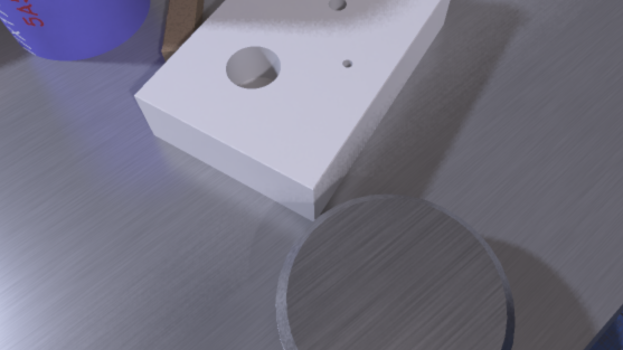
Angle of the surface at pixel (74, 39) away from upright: 1°
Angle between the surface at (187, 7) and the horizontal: 0°
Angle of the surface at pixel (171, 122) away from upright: 0°
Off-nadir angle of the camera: 29°
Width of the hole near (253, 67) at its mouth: 0.025 meters
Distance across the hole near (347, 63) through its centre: 0.005 meters
